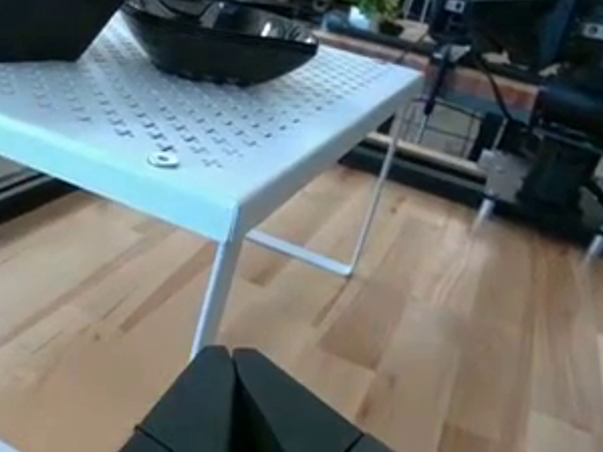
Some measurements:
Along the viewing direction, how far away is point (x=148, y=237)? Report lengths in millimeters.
Depth: 482 millimeters.
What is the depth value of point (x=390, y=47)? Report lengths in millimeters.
Approximately 1816 millimeters.
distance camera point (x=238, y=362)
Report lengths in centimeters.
Roughly 10 centimeters from the viewpoint.
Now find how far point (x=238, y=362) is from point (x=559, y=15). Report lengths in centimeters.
They're about 53 centimeters apart.
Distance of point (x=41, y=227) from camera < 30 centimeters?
no
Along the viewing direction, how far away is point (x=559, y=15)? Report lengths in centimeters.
Roughly 55 centimeters.
